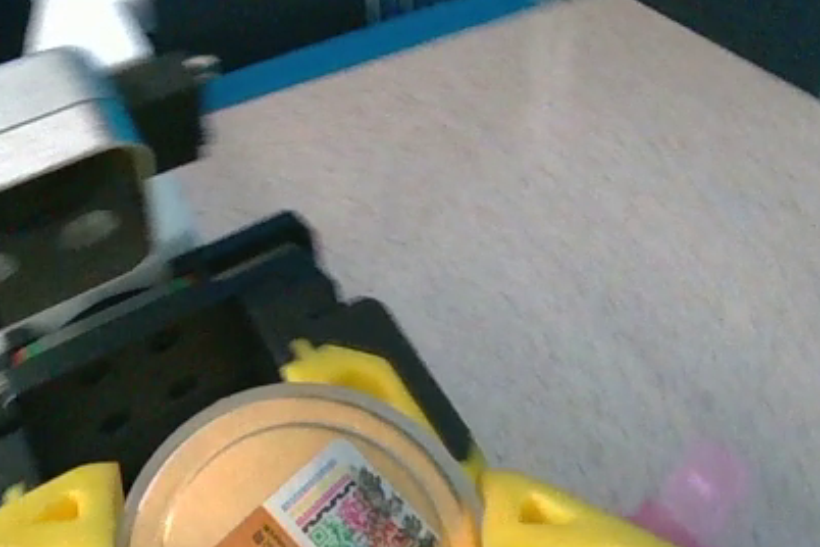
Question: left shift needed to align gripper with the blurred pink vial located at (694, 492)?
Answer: no

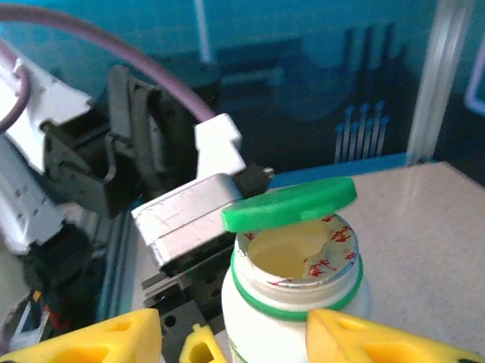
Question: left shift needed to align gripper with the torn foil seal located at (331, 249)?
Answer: no

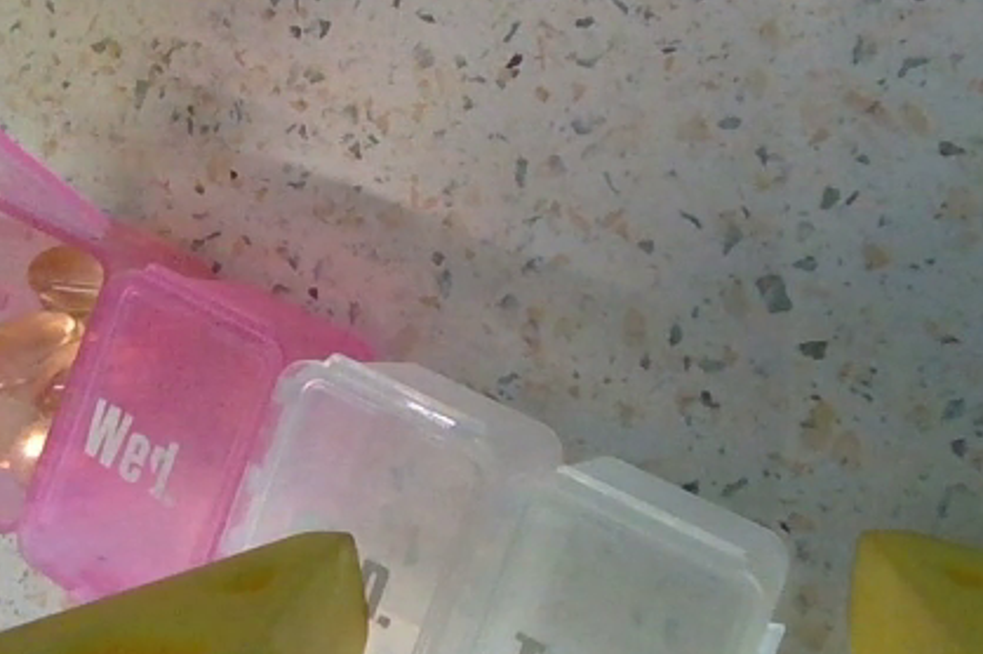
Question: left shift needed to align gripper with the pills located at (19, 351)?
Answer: yes

